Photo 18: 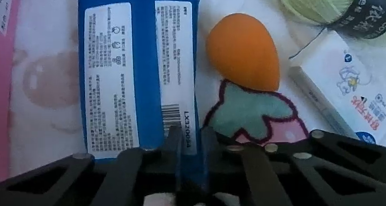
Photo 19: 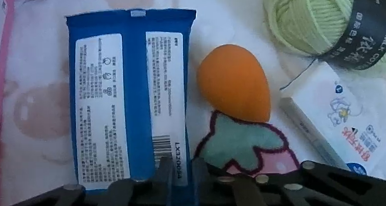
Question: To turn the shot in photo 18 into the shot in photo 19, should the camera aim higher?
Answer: yes

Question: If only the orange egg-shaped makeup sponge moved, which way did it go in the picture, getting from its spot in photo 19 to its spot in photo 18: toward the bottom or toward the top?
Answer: toward the top

